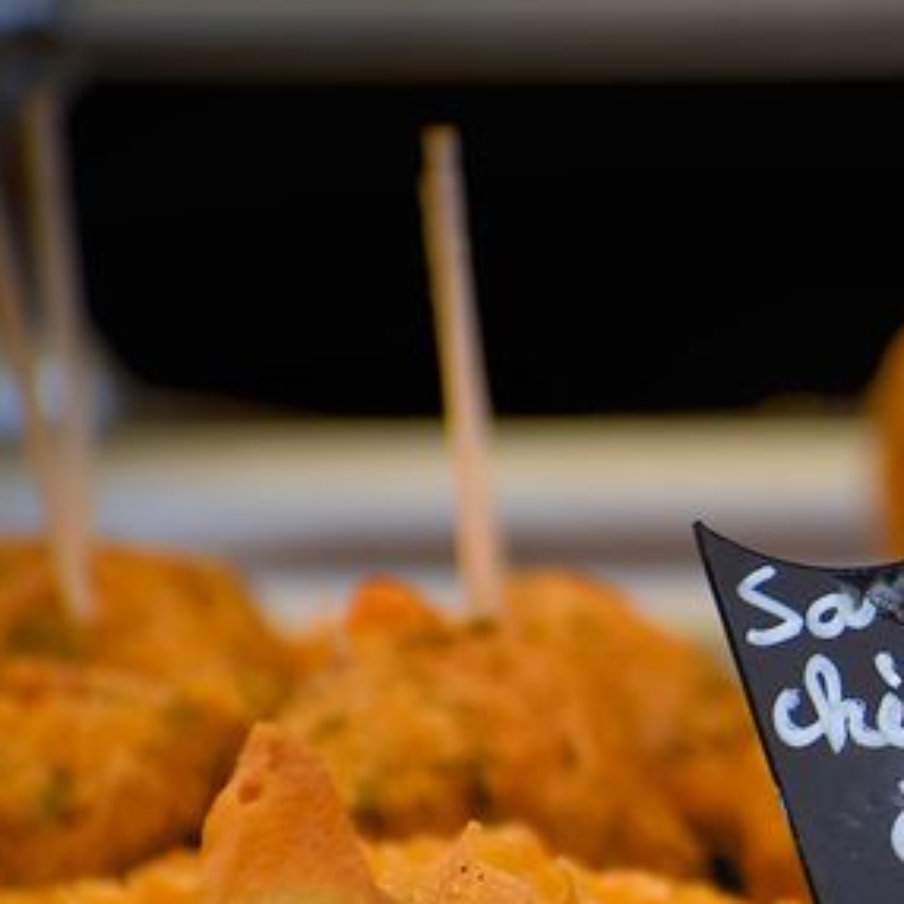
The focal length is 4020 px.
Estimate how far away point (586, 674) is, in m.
0.60
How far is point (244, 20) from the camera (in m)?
0.73
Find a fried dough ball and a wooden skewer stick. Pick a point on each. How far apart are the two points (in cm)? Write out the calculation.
Fried dough ball: at (548, 731), depth ≈ 57.4 cm
Wooden skewer stick: at (459, 368), depth ≈ 55.4 cm
Offset in the image plane ≈ 5.1 cm
Depth offset = 57.4 - 55.4 = 2.0 cm
Distance = √(offset in the image plane² + depth offset²) = √(5.1² + 2.0²) = 5.5 cm
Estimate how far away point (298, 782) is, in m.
0.41
